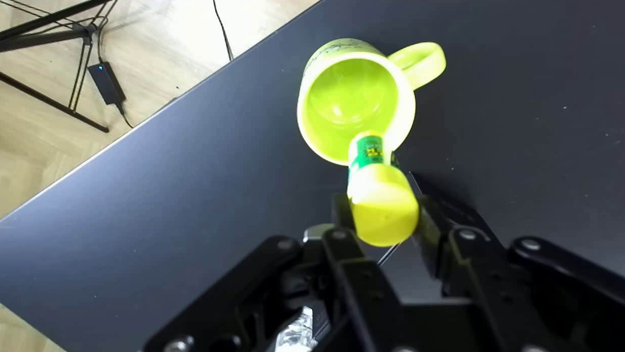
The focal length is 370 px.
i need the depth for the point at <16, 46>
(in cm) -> Approximately 83.8 centimeters
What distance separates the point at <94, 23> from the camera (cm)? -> Approximately 101.8 centimeters
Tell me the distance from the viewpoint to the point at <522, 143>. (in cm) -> Approximately 38.4 centimeters
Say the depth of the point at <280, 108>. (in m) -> Approximately 0.369 meters
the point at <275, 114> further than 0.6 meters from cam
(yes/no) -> No
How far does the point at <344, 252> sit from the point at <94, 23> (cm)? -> Approximately 117.2 centimeters
